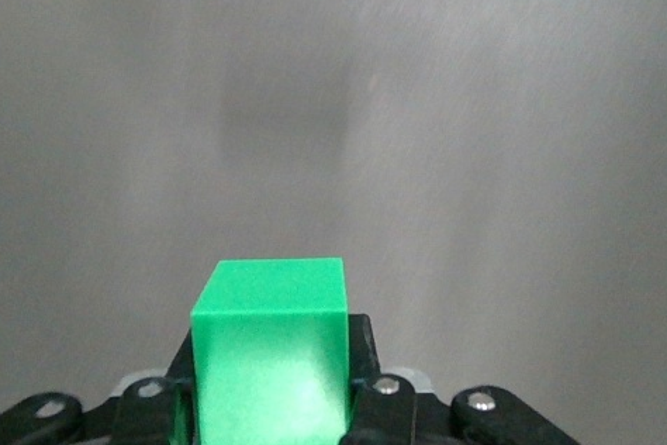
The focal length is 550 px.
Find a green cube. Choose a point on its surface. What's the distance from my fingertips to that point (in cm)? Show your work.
Where the fingertips would meet: pixel (283, 370), depth ≈ 16.4 cm
Green cube: pixel (272, 316), depth ≈ 12.4 cm
Forward = object depth − fingertip depth = 12.4 − 16.4 = -4.0 cm
Right of the fingertips ≈ 0.0 cm
Down from the fingertips ≈ -2.8 cm
Total distance = √(forward² + right² + down²) = √((-4.0)² + 0.0² + (-2.8)²) = 4.9 cm
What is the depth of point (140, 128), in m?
0.23
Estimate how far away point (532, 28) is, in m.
0.21
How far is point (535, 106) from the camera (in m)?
0.22
